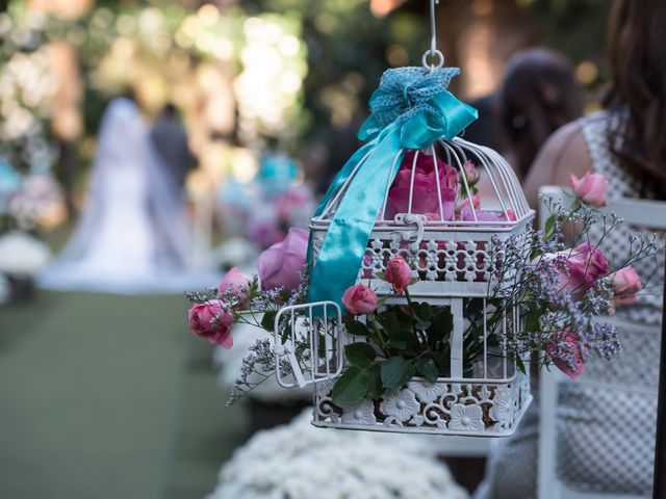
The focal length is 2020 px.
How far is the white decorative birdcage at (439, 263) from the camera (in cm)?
167.2
